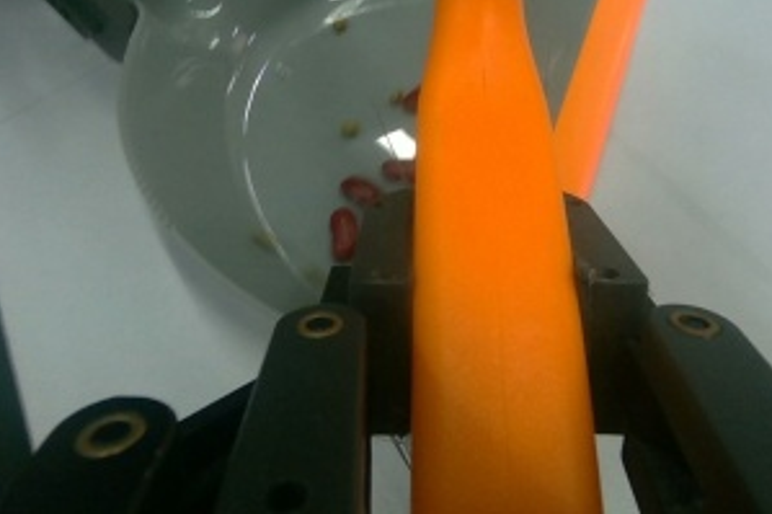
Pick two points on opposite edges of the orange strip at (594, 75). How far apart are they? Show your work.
True size ≈ 1.7 cm
Edges: (573, 70), (621, 83)
Size in the image = √((621 - 573)² + (83 - 70)²) = 50 px
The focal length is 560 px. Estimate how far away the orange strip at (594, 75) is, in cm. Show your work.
Distance = focal length · true size / size in the image = 560 · 1.7 / 50 = 19.0 cm
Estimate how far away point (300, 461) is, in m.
0.05
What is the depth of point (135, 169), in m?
0.16
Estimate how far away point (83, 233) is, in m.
0.19
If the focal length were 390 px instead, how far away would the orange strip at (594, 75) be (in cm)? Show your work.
Distance = focal length · true size / size in the image = 390 · 1.7 / 50 = 13.3 cm
